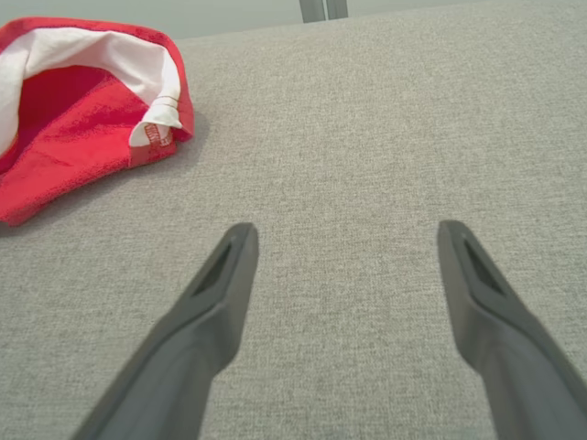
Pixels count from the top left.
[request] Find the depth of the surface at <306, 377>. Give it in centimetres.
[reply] The surface at <306, 377> sits about 18.2 cm away.
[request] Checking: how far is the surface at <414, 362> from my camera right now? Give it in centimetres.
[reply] That's 17.7 cm.
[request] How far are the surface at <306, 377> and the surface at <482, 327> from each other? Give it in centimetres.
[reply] Straight line: 11.5 cm.
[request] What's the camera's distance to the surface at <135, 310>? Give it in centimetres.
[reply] Looks like 21.7 cm.
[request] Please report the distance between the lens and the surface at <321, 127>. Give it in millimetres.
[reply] It's roughly 282 mm from the lens.
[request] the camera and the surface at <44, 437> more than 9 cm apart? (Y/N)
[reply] Y
